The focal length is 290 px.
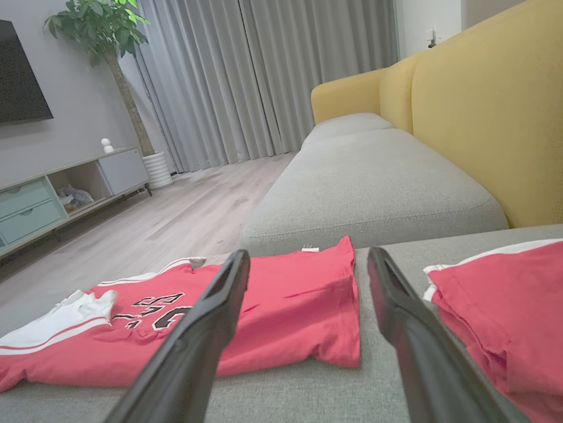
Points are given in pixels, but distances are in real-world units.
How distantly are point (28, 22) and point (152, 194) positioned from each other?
1.655 metres

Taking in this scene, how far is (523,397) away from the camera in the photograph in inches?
5.53

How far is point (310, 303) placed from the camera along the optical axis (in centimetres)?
25.7

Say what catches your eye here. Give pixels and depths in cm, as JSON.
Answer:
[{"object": "garment", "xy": [257, 318], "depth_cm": 25.4}]

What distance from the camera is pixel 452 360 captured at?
60 mm

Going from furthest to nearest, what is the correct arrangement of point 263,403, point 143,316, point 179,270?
point 179,270 → point 143,316 → point 263,403

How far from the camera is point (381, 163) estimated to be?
79.9 cm

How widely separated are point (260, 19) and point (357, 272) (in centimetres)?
368.9

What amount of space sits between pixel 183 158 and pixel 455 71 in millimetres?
3706

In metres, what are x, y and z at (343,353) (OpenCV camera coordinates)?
(0.047, 0.107, 0.210)

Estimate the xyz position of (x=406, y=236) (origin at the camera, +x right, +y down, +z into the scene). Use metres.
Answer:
(0.237, 0.046, 0.536)

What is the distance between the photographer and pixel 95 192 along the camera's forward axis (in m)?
2.634

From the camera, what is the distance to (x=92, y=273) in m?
1.551

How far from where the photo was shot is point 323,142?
56.02 inches

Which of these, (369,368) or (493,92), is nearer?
(369,368)

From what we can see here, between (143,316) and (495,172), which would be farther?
(495,172)

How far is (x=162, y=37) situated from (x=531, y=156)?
4.053 meters

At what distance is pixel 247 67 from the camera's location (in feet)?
11.516
